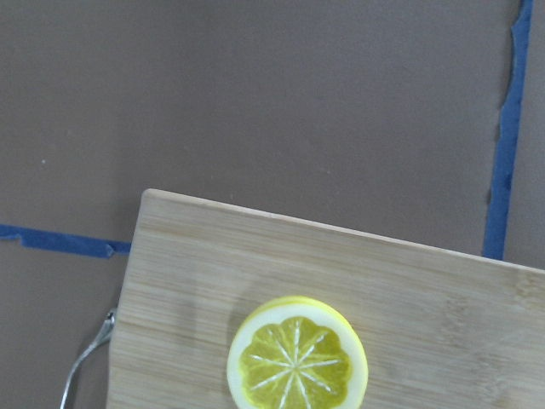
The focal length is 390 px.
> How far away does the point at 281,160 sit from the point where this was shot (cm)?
approximately 20.7 cm
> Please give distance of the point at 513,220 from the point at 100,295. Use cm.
approximately 21.7 cm
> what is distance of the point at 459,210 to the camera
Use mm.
approximately 200 mm
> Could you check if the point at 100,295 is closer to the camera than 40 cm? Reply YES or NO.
YES
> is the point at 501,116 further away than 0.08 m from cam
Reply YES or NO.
YES
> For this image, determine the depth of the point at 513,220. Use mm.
approximately 198 mm
